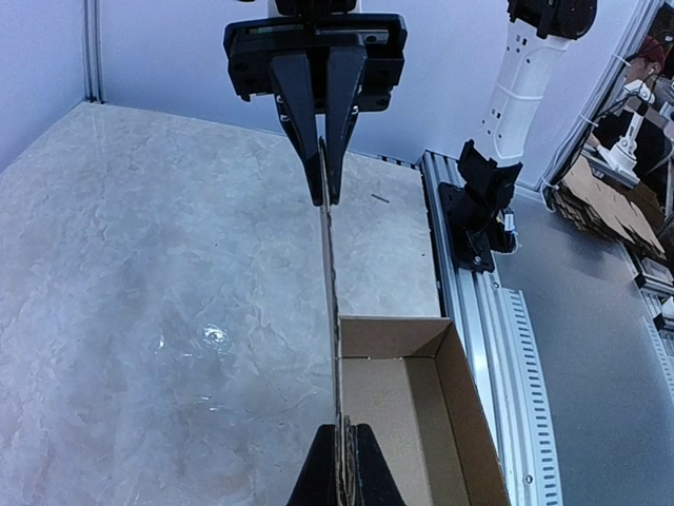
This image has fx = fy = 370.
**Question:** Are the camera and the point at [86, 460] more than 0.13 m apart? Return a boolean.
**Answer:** True

